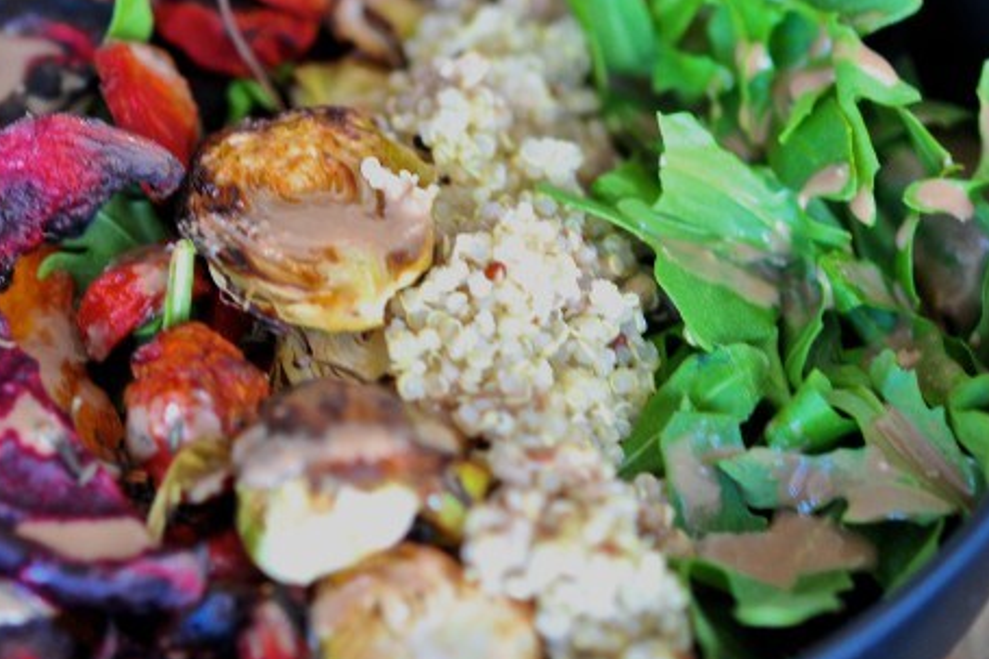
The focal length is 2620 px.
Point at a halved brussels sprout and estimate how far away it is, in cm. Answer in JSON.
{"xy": [311, 218], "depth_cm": 33.2}
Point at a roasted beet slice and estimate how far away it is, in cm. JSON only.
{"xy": [7, 457], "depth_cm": 31.0}
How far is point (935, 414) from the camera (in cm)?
32.2
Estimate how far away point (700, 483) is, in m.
0.323
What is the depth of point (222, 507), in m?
0.314
